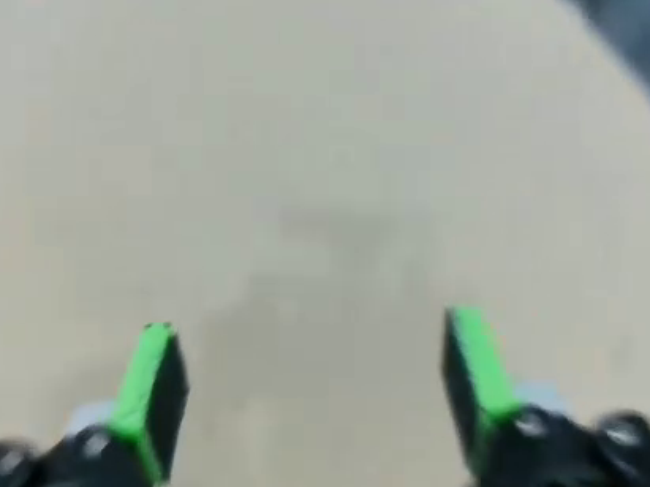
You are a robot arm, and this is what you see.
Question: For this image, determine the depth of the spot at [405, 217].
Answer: Approx. 30.7 centimetres

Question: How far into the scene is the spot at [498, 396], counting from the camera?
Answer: Approx. 10.5 centimetres

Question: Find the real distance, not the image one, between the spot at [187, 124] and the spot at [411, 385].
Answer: Approx. 18.8 centimetres

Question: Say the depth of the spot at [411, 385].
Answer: Approx. 30.8 centimetres

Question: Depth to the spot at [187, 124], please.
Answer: Approx. 30.0 centimetres

